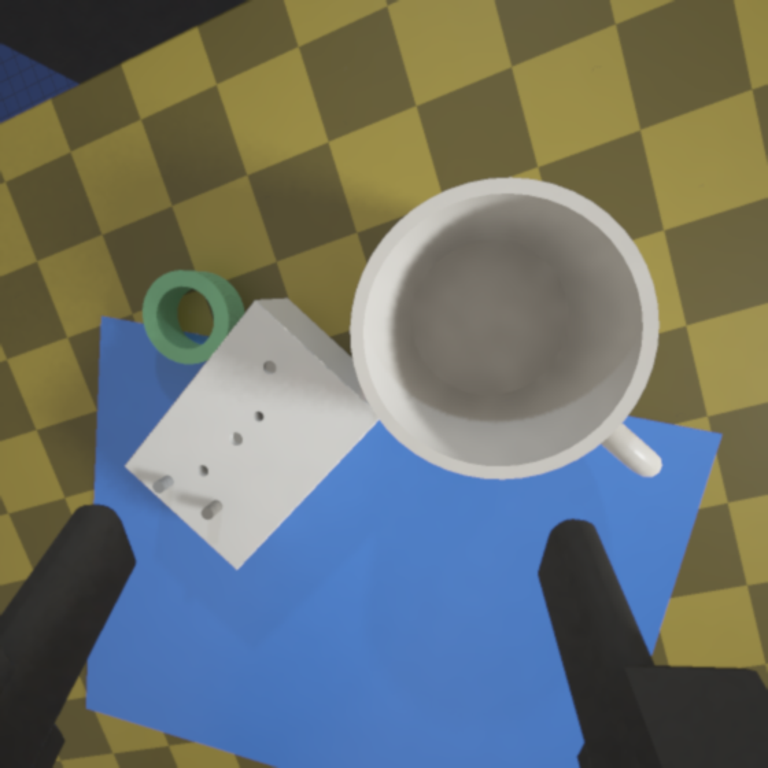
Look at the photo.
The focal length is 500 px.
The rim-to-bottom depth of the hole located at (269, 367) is 4 millimetres.
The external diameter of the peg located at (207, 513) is 6 millimetres.
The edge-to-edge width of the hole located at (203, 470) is 6 millimetres.
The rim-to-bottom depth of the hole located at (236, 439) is 4 millimetres.
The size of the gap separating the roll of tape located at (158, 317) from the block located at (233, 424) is 6 millimetres.
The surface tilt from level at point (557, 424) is 86°.
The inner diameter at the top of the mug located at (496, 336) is 88 millimetres.
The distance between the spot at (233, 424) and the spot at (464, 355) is 117 millimetres.
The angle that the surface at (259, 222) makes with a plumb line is 90°.
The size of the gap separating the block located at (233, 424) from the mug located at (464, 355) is 17 millimetres.
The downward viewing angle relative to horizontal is 75°.
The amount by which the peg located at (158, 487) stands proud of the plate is 8 millimetres.
